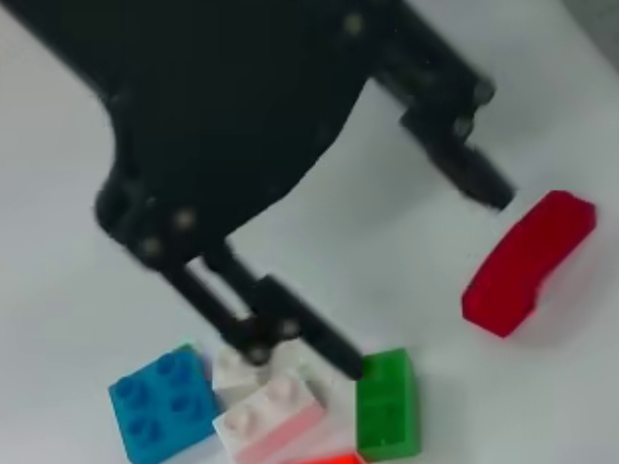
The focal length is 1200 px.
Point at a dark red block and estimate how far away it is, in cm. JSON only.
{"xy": [528, 262], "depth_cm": 35.4}
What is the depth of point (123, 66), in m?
0.244
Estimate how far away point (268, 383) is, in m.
0.369
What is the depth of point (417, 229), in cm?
39.0
